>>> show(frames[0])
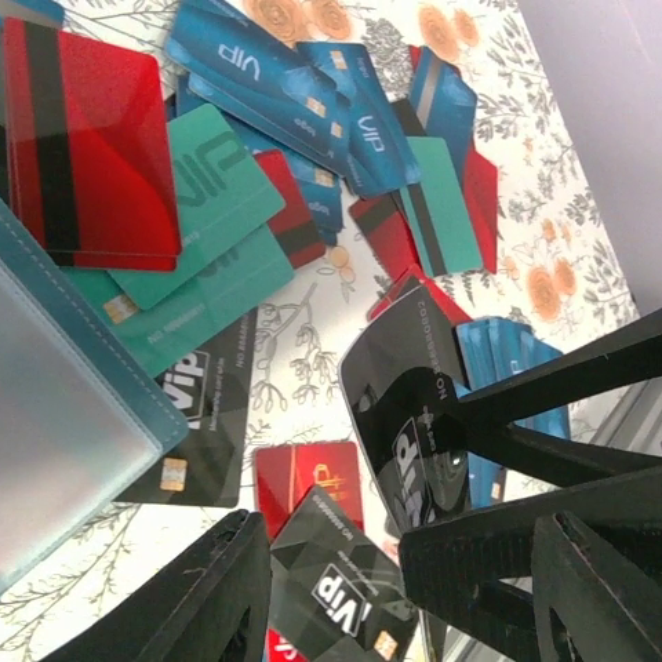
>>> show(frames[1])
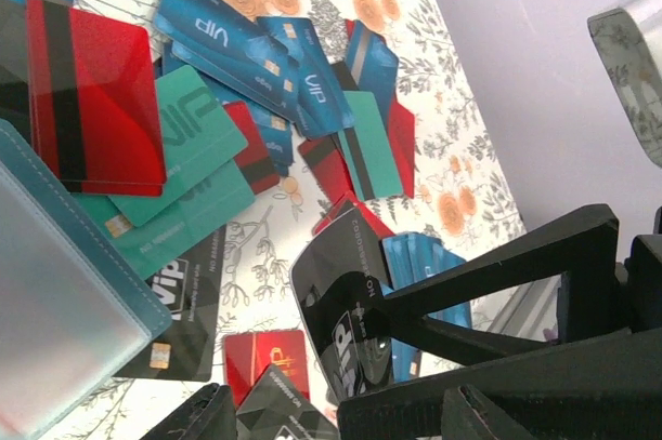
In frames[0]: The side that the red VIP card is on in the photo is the left.
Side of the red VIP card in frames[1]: left.
